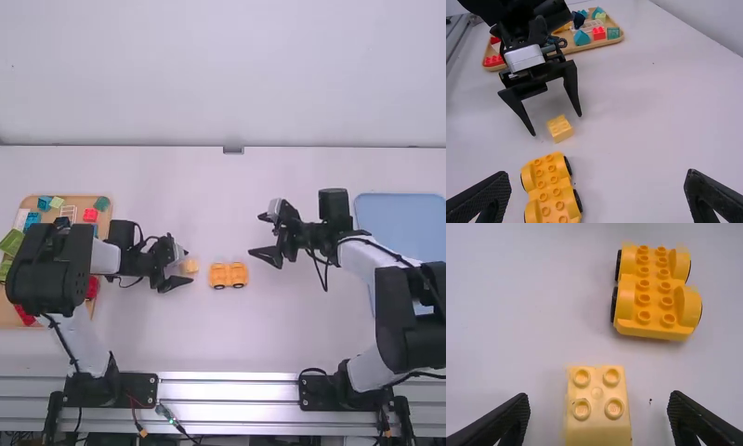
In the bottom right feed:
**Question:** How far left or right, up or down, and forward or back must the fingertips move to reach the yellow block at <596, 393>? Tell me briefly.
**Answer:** Roughly 0.1 centimeters left, 0.6 centimeters up and 0.0 centimeters forward.

